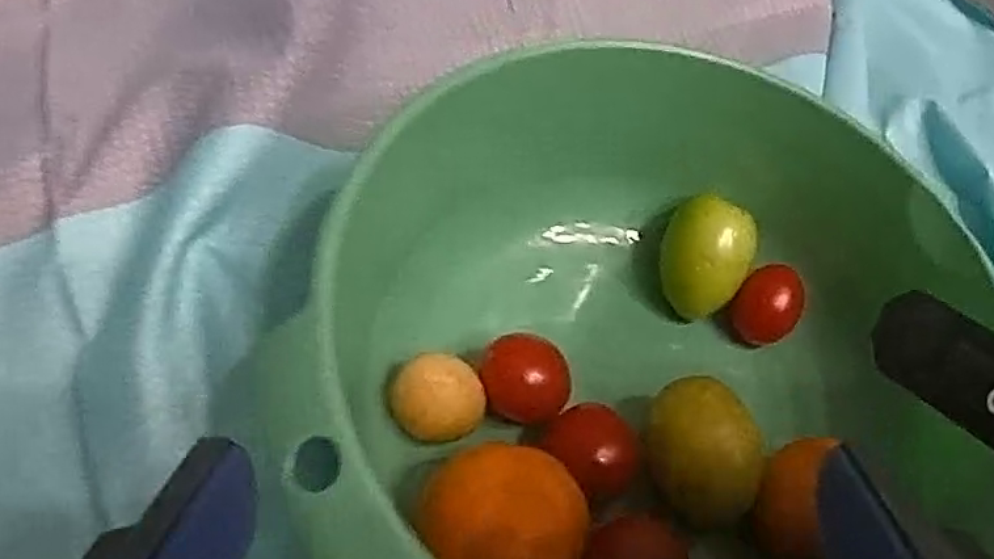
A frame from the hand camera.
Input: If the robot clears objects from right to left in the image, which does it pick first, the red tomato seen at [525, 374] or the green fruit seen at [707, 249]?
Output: The green fruit.
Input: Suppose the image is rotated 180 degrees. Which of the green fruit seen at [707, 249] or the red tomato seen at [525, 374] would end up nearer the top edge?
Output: The red tomato.
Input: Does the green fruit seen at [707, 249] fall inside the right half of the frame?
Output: Yes.
